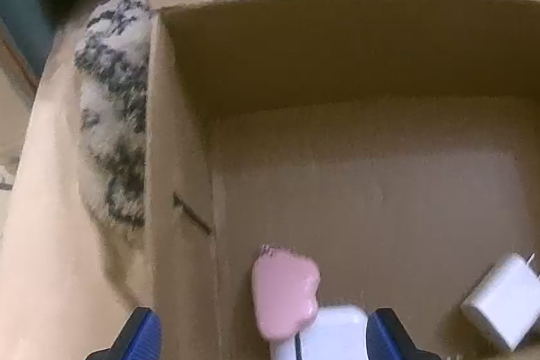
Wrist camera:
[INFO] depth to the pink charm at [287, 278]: 20.8 centimeters
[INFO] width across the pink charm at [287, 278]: 3.3 centimeters
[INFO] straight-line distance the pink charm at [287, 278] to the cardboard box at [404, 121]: 13.3 centimeters
